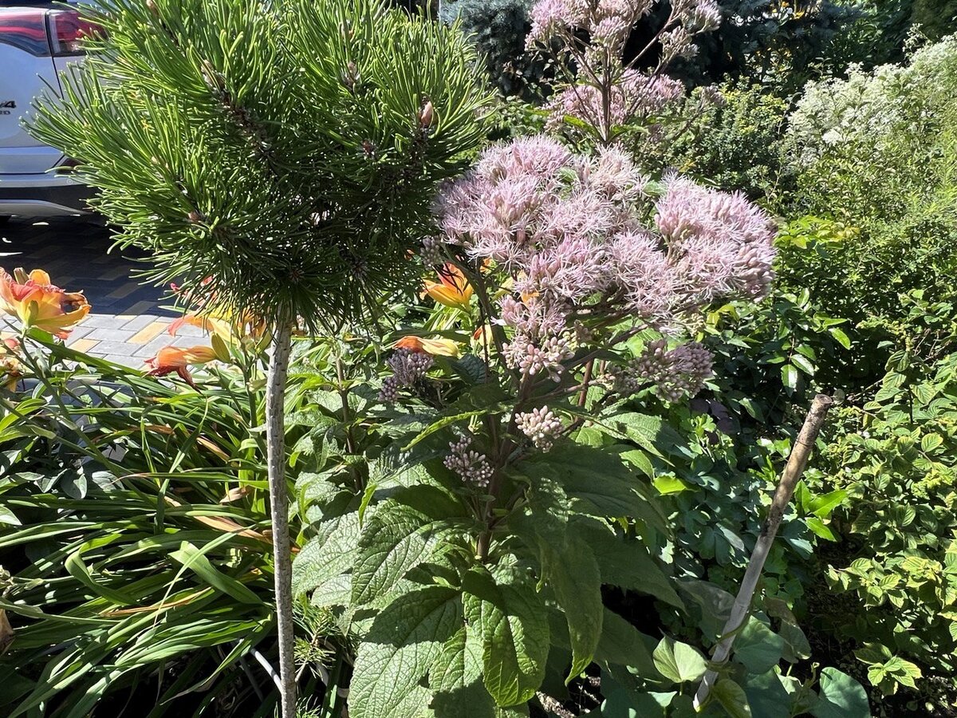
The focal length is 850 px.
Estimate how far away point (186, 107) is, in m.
0.741
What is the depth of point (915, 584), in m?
1.346
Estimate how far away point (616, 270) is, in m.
0.884
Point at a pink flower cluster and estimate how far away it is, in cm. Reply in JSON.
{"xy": [597, 243], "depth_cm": 92.4}
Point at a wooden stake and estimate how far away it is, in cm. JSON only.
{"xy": [766, 537], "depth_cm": 104.3}
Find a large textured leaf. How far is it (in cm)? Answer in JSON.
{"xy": [565, 570], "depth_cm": 96.9}
